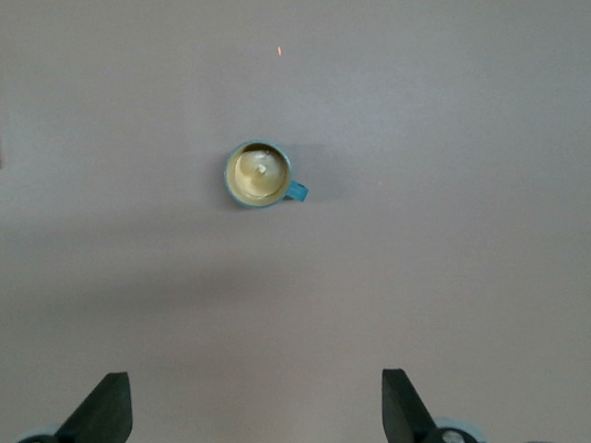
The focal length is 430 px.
Operator: If you stretched a string from pixel <13, 277> straight to pixel <551, 413>, how long would it be, in cm? Tell me briefly.
Robot: Looks like 85.3 centimetres.
Operator: What is the distance between pixel <525, 168> and pixel <223, 384>, measured point to point, in cm? Tell me briefly.
Robot: 55.1 centimetres or so.
Operator: How far away from the viewer does pixel <551, 413> sit, in cm? Tell me briefly.
Robot: Maybe 67.5 centimetres.
Operator: Depth to pixel <208, 308>, please. In cm, please. Tell me briefly.
Robot: Estimated at 63.4 centimetres.
Operator: Could you estimate how far pixel <207, 163> is from the camera, in cm? Tell me briefly.
Robot: Around 60.5 centimetres.
